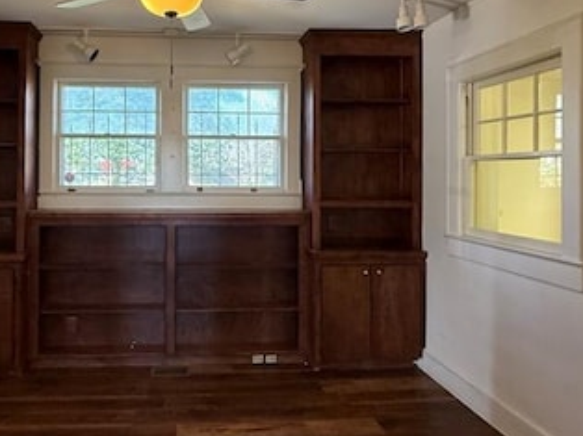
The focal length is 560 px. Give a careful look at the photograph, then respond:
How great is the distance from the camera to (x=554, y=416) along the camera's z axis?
3012 mm

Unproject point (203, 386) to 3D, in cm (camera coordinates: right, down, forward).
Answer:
(-61, 112, 382)

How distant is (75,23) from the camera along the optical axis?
3.78 m

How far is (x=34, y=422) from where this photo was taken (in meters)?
3.13

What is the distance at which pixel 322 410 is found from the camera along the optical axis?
3.53 meters

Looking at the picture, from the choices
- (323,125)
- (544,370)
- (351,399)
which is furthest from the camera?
(323,125)

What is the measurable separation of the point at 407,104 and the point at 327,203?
3.17 ft

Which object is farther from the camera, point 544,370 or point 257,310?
point 257,310

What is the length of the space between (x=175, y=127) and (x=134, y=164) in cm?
43

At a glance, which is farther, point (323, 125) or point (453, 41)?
point (323, 125)

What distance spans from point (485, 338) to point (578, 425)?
2.55ft

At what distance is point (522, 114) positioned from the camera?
3.33 meters

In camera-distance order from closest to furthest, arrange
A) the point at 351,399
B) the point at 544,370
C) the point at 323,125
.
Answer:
the point at 544,370, the point at 351,399, the point at 323,125

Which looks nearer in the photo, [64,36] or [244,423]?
[244,423]

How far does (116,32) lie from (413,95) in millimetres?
2303

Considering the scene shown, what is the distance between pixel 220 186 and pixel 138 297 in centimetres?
107

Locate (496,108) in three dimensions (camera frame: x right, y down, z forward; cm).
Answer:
(121, -68, 358)

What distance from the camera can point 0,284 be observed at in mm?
3710

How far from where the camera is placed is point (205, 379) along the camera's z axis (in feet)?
13.0

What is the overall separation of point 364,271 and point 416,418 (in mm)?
1101

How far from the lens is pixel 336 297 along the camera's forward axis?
425 cm

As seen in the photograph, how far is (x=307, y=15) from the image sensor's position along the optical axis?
3786mm

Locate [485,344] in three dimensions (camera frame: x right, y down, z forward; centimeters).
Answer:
(110, 72, 358)
